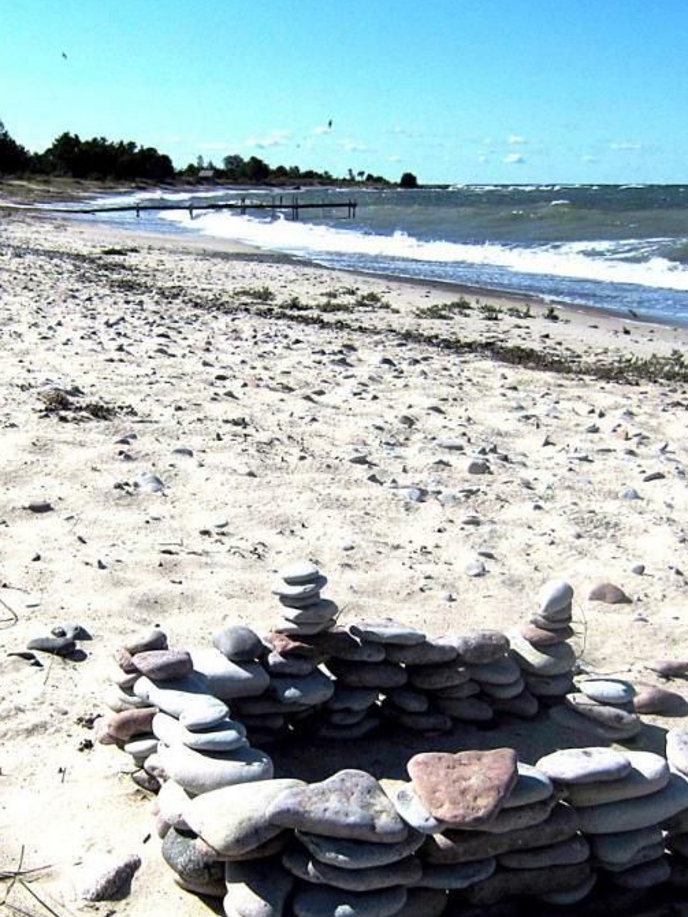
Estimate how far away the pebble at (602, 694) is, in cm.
326.8
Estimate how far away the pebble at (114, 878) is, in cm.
258.6
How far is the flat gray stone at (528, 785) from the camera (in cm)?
247.9
